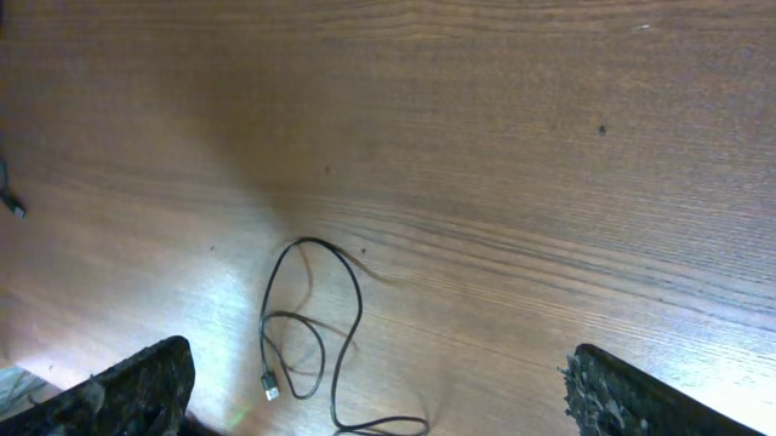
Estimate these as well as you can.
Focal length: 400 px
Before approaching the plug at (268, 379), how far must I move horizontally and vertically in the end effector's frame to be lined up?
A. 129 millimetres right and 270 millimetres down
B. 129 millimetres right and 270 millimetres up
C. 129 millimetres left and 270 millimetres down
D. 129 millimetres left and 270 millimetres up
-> C
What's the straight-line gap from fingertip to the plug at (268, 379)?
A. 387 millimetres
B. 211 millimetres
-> A
